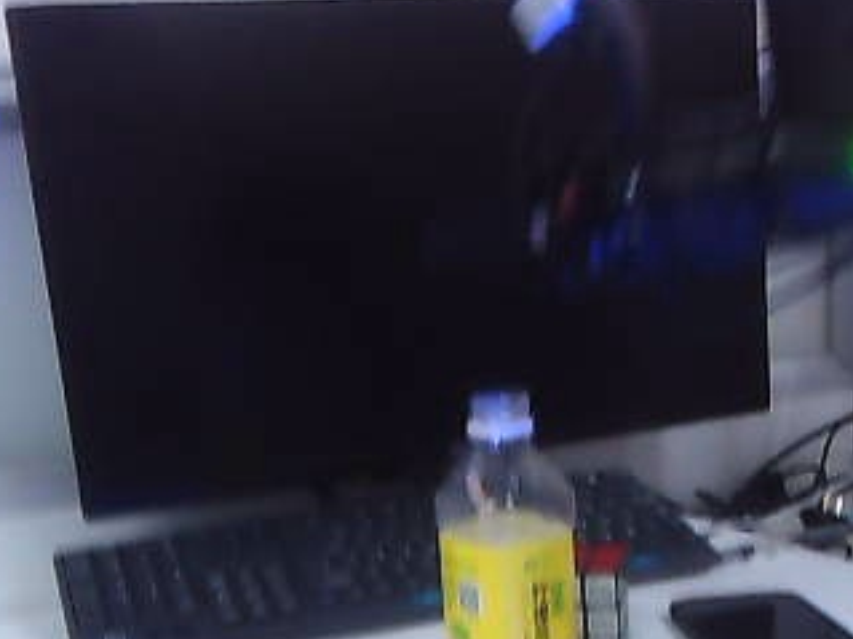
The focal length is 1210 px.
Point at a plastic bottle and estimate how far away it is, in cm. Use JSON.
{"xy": [506, 503], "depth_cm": 56.9}
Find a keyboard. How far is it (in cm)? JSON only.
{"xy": [346, 565], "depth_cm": 82.8}
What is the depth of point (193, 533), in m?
0.867
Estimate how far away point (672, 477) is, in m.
1.115
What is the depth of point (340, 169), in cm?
82.7
